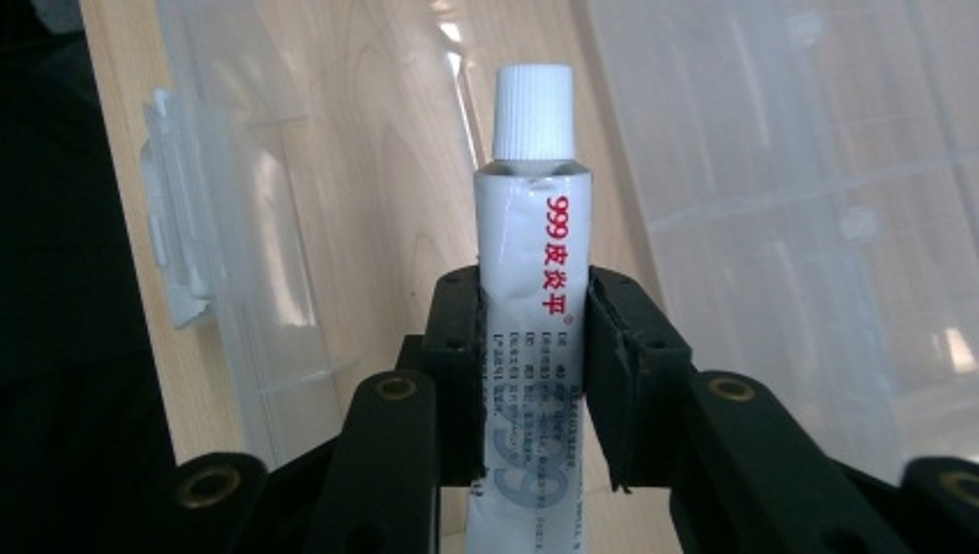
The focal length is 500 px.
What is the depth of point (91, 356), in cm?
23.9
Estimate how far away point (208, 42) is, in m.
0.240
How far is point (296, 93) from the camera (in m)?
0.244
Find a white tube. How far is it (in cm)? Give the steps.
Pixel: (532, 185)
Edges: (488, 308), (582, 310)
Span in the image = sqrt((582 - 488)^2 + (310 - 308)^2) = 94 px
Real span: about 1.8 cm
Depth = focal length * real span / span in the image = 500 * 1.8 / 94 = 9.6 cm
